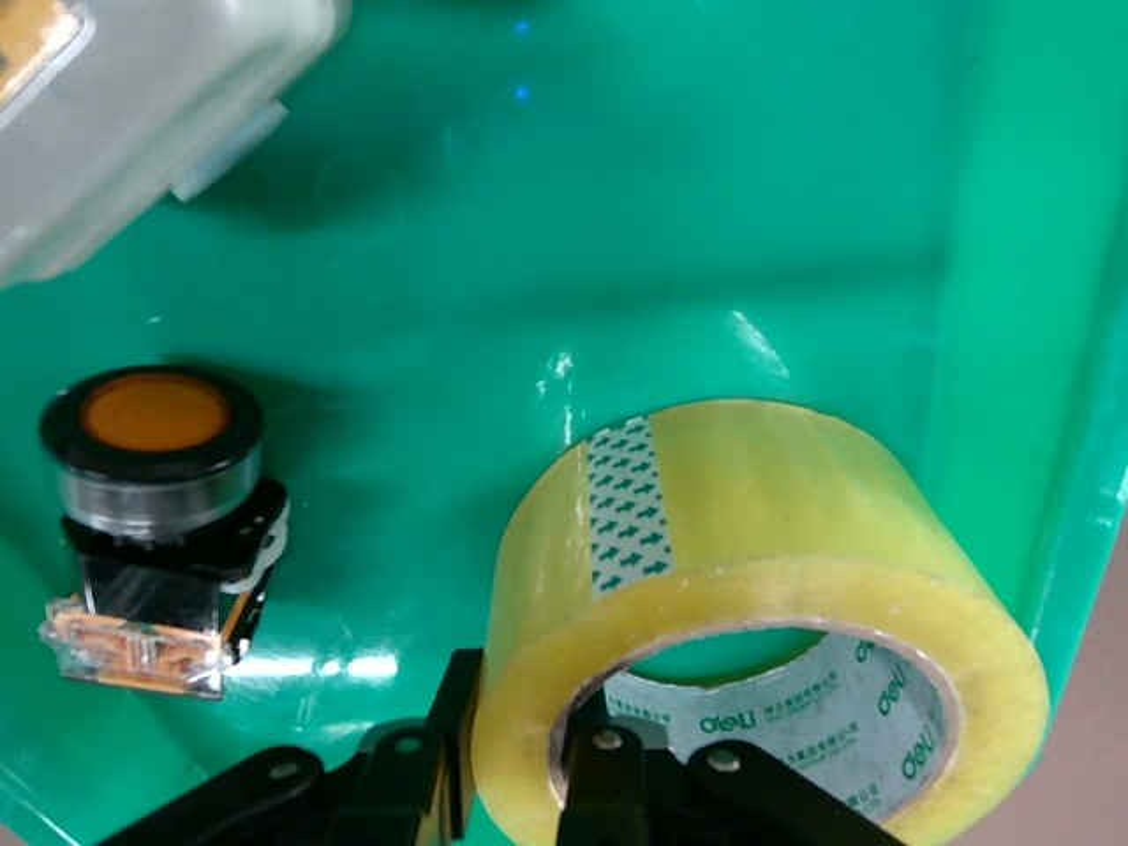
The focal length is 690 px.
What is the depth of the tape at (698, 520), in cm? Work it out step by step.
Real size ≈ 9.1 cm
Edge pixels: (490, 623), (1014, 623)
Size in pixels = 1014 - 490 = 524 px
Distance from the camera = focal length * real size / size in pixels = 690 * 9.1 / 524 = 12.0 cm
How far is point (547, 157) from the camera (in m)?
0.112
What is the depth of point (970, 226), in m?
0.121
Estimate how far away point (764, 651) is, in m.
0.178
